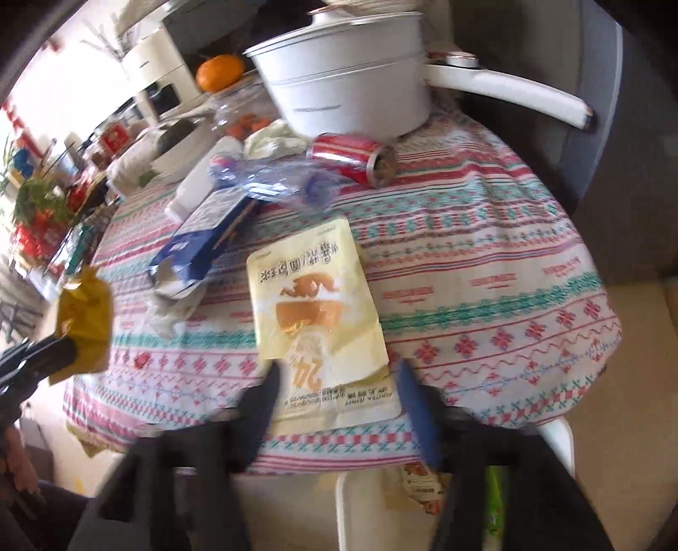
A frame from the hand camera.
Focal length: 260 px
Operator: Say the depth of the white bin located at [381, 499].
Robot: 0.287 metres.
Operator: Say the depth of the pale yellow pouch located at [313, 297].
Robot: 0.194 metres.
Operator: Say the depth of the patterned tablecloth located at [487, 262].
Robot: 0.187 metres.
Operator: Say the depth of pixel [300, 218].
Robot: 0.267 metres.
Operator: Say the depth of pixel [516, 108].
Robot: 0.299 metres.
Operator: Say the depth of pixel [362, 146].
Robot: 0.224 metres.
